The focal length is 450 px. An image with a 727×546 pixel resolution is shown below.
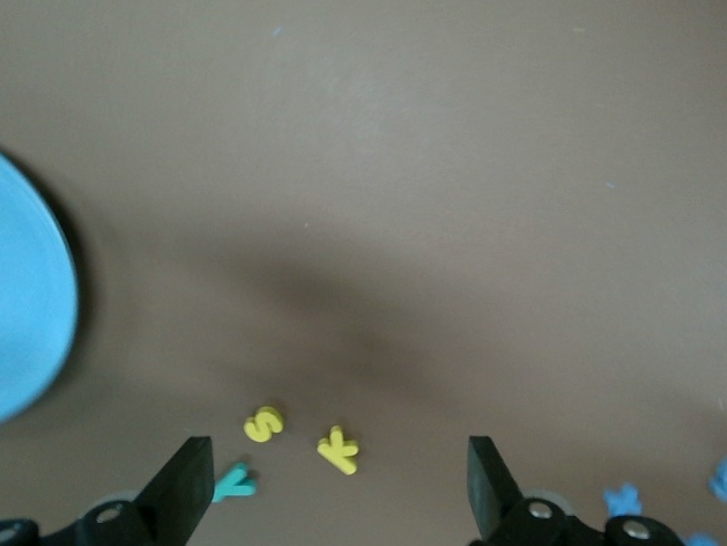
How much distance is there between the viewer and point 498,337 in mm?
317

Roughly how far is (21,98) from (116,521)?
0.918 ft

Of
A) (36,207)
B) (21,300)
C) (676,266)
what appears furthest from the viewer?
(676,266)

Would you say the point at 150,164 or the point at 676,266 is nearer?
the point at 150,164

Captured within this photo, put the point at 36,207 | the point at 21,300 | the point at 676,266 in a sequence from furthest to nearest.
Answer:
the point at 676,266, the point at 21,300, the point at 36,207

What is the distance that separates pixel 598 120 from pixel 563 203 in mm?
56

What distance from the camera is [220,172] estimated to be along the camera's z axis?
0.287m

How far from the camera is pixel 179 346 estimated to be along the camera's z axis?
1.008 feet

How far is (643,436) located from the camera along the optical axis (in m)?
0.338

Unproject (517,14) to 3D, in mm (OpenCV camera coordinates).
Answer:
(95, -160, 275)

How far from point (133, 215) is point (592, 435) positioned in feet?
1.192

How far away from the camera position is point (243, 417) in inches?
12.59

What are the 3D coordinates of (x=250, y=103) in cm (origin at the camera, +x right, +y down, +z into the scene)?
(-7.0, -10.5, 27.9)

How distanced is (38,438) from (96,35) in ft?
0.895

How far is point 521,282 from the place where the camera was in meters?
0.309

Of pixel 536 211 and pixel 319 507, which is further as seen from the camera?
pixel 319 507

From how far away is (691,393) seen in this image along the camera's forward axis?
33.2cm

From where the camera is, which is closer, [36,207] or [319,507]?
[36,207]

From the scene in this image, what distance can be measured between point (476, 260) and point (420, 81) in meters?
0.122

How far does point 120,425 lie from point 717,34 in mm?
476

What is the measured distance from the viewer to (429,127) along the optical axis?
286mm

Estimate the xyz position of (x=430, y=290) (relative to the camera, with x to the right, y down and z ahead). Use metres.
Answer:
(0.046, 0.012, 0.308)

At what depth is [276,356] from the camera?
1.024 feet
